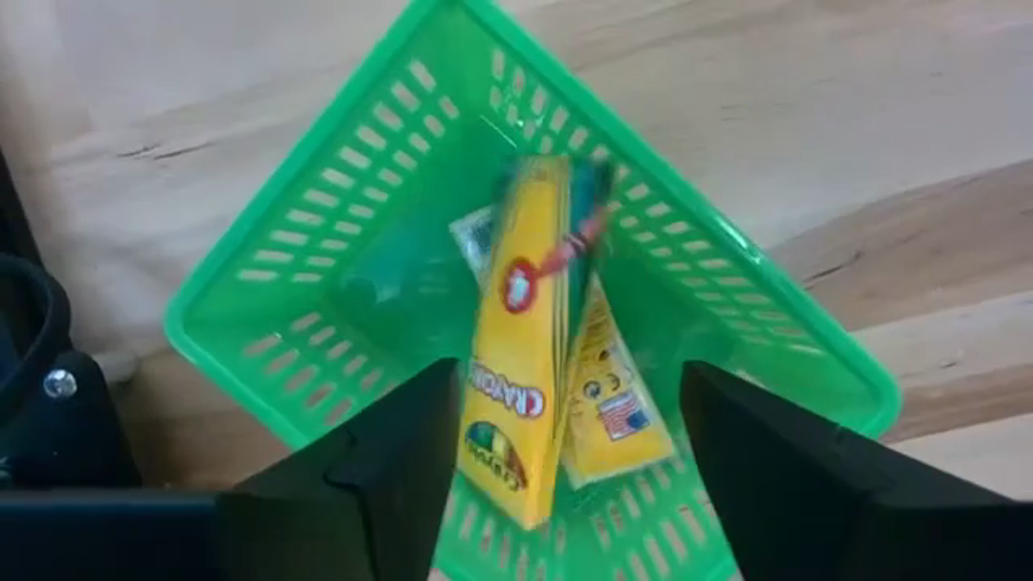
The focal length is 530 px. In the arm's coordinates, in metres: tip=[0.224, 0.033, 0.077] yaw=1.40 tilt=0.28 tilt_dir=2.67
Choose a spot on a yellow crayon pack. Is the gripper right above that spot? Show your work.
Yellow crayon pack: at (533, 299)
Going straight down, the gripper lands at: (552, 363)
Offset right in the image ~ -0.005 m
Offset up in the image ~ 0.016 m
Image right, in the arm's axes = (cos(yaw), sin(yaw)) = (cos(1.40), sin(1.40)) = (0.170, 0.985)
Image up, in the arm's axes = (-sin(yaw), cos(yaw)) = (-0.985, 0.170)
Move = offset right * image right + offset up * image up = -0.005 * (0.170, 0.985) + 0.016 * (-0.985, 0.170) = (-0.017, -0.002) m
New position = tip + move = (0.224, 0.033) + (-0.017, -0.002) = (0.207, 0.031) m
Length of the move = sqrt((-0.017)**2 + (-0.002)**2) = 0.017 m
Lined up (within 0.02 m)? 0.017 < 0.02, so yes
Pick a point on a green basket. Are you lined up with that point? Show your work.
Green basket: at (325, 304)
Going straight down, the gripper lands at: (552, 363)
Offset right in the image ~ -0.071 m
Offset up in the image ~ 0.011 m
Image right, in the arm's axes = (cos(yaw), sin(yaw)) = (cos(1.40), sin(1.40)) = (0.170, 0.985)
Image up, in the arm's axes = (-sin(yaw), cos(yaw)) = (-0.985, 0.170)
Move = offset right * image right + offset up * image up = -0.071 * (0.170, 0.985) + 0.011 * (-0.985, 0.170) = (-0.023, -0.068) m
New position = tip + move = (0.224, 0.033) + (-0.023, -0.068) = (0.201, -0.035) m
Length of the move = sqrt((-0.023)**2 + (-0.068)**2) = 0.072 m
Lined up (within 0.02 m)? 0.072 >= 0.02, so no
